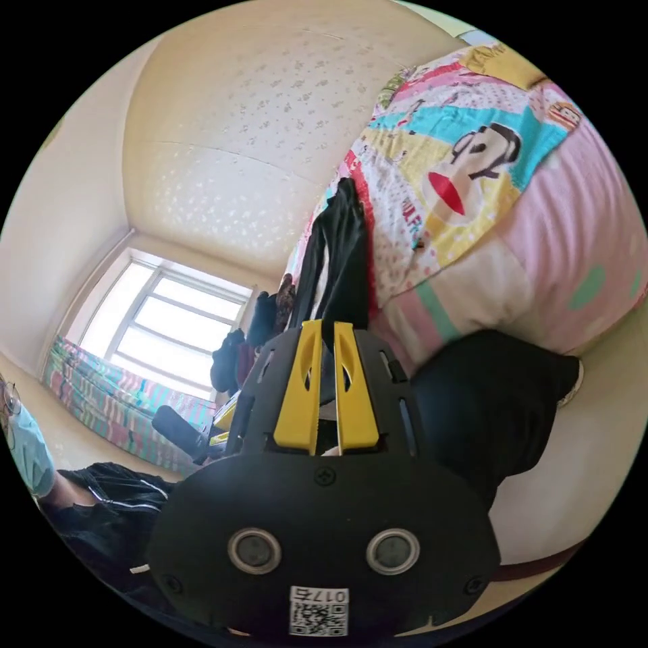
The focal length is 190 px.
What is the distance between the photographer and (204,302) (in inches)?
87.51

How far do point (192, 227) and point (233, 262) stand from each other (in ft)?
2.502

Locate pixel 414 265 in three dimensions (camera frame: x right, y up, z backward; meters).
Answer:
(0.112, 0.079, -0.210)

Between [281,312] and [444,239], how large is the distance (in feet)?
2.769

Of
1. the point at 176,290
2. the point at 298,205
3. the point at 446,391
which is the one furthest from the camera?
the point at 176,290

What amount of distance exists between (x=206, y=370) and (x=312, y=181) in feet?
7.499

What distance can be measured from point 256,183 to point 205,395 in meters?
2.265

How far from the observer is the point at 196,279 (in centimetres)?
221.6

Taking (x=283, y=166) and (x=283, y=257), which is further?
(x=283, y=257)

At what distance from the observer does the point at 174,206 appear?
1.589 metres

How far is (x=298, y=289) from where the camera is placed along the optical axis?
0.887m

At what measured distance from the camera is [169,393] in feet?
4.405

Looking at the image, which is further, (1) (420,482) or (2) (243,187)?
(2) (243,187)

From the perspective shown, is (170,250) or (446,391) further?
(170,250)

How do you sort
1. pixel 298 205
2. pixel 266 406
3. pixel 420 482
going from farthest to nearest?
pixel 298 205
pixel 266 406
pixel 420 482

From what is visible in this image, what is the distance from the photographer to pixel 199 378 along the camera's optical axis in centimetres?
180.1

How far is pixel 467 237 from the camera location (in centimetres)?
14.2

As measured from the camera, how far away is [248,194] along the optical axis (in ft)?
5.164

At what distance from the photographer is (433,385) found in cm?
18.8

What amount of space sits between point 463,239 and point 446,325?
0.302 ft

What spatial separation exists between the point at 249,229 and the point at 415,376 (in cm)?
234.8

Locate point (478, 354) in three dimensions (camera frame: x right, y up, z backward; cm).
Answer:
(15.1, -2.4, -14.7)

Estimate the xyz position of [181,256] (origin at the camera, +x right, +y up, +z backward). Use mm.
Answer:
(-1982, 1004, -2058)
